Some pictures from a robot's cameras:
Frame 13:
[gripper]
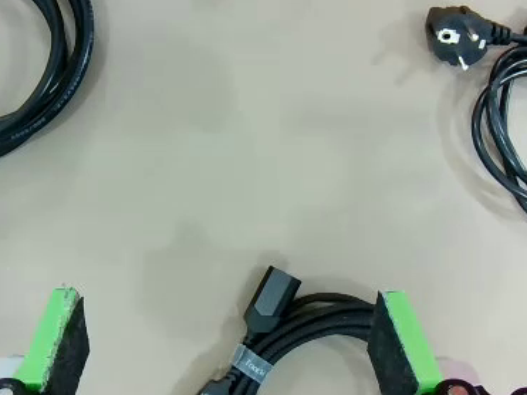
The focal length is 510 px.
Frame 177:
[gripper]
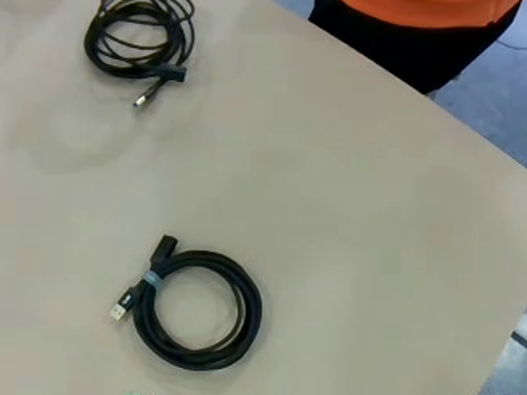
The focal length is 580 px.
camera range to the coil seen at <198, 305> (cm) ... 56.3
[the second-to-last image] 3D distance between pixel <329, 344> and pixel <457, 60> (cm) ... 17.9
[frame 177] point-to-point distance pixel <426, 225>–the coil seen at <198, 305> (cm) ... 25.8
